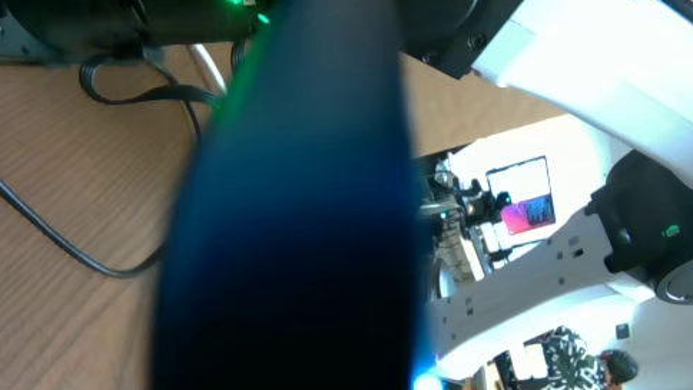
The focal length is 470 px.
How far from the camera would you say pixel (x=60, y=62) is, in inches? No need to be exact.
9 inches.
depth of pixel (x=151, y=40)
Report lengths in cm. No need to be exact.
19 centimetres.
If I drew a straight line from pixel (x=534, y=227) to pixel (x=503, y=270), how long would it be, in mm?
2985 millimetres.
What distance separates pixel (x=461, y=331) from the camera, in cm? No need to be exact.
38 centimetres.
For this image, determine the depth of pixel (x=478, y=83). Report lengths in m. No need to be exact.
0.88 metres.
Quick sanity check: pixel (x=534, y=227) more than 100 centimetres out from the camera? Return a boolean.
True
